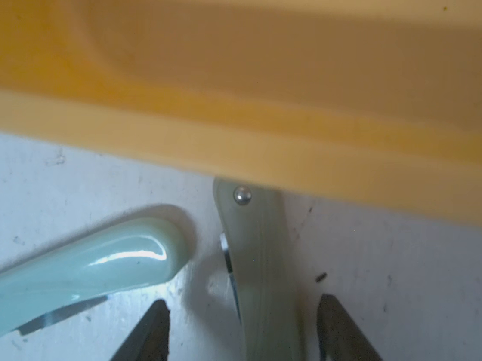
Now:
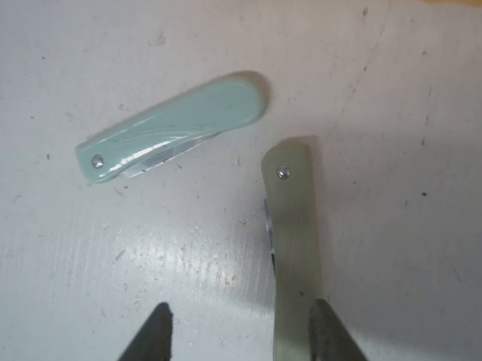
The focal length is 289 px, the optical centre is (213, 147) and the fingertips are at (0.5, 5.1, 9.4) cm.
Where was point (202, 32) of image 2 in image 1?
[108, 151]
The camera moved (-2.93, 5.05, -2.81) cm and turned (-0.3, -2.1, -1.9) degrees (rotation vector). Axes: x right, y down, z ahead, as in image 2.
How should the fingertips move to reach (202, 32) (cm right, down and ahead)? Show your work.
Match in image 1: (108, 151)
Lens distortion: small
Without the rotation = (108, 151) rotated by (0.3, 2.1, 1.9) degrees = (120, 146)
Disparity in y = 146 - 32 = 114 px
Pixels from centre = 146 - 147 = -1 px
Depth = (focal length * move down - pixels from centre * move ahead) / disparity = (289 * 5.05 - (-1) * (-2.81)) / 114 = (1459.45 - 2.81) / 114 = 1456.64 / 114 = 12.8 cm
Right of the camera ~ -0.5 cm
Down from the camera ~ -4.7 cm
Offset = (right, down, depth) - fingertips = (-0.5, -4.7, 12.8) - (0.5, 5.1, 9.4) = (-1.0, -9.8, 3.4) cm
Would the fingertips close on that exact spot? no
